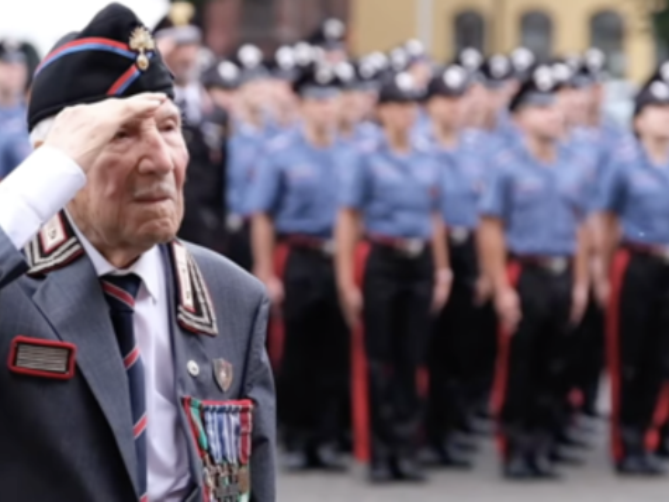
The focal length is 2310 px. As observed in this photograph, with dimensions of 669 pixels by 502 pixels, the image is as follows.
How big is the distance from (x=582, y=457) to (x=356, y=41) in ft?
124

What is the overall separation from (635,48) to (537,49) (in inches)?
98.0

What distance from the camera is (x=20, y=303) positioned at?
3372mm

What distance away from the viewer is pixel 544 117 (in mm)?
11862

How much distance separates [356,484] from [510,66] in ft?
20.3

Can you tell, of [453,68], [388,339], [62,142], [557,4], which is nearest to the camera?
[62,142]

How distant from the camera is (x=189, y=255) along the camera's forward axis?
11.9 ft

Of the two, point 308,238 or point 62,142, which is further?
point 308,238

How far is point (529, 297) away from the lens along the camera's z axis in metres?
11.7

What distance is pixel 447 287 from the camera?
41.3ft

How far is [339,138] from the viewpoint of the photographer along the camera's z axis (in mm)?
12550

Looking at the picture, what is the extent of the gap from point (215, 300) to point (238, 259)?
1035 cm

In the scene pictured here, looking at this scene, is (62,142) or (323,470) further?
(323,470)

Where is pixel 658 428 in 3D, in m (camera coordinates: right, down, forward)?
(1.75, 0.96, 12.48)

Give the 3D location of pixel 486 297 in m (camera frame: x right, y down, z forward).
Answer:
(0.85, 0.26, 12.92)

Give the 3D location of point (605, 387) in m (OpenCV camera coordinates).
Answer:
(1.98, 1.00, 16.94)

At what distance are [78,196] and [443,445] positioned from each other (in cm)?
935

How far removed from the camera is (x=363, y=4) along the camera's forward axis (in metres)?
52.0

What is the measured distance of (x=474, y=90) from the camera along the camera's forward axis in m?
15.5

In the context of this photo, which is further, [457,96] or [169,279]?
[457,96]

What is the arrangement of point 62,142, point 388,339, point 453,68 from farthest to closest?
point 453,68 → point 388,339 → point 62,142

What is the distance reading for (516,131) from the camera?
1529cm

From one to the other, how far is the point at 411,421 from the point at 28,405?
27.3 feet
